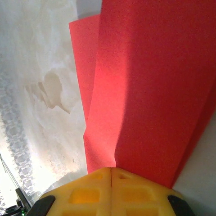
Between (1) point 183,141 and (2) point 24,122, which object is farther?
(2) point 24,122

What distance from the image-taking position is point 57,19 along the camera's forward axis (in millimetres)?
93

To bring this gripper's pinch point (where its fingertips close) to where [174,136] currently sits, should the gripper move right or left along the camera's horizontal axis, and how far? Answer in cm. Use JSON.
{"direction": "right", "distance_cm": 2.1}

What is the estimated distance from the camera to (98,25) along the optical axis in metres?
0.068

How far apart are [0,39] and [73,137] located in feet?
0.475

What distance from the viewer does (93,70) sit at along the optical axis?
0.079 metres

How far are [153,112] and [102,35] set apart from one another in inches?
1.40

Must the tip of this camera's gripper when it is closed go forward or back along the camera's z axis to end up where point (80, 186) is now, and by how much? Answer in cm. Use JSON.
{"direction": "back", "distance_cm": 2.2}

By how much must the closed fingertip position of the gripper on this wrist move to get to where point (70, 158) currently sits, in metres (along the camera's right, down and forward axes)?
(-0.030, 0.003, 0.043)

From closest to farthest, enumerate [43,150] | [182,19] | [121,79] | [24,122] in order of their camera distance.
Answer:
[182,19]
[121,79]
[43,150]
[24,122]

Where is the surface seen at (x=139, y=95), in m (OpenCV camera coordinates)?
(0.012, -0.005, 0.064)

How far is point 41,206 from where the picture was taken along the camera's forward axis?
0.057 metres

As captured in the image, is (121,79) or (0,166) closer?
(121,79)

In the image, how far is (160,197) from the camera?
6.2cm

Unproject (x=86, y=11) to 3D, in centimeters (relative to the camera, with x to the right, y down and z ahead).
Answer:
(-0.9, -4.1, 7.4)

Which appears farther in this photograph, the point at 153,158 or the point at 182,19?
the point at 153,158

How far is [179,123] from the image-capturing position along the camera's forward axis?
56 mm

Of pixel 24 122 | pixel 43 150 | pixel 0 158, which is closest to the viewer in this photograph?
pixel 43 150

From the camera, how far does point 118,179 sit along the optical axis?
0.076 metres

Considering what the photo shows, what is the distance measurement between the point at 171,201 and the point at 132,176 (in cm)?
2.2

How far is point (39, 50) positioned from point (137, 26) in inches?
3.36

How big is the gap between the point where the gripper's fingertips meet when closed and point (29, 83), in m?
0.111

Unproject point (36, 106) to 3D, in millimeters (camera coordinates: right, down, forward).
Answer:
(-64, -1, 160)

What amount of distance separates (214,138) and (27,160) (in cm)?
27.5

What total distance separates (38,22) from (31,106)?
0.278 ft

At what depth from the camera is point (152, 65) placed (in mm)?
57

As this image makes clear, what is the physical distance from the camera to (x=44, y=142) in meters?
0.174
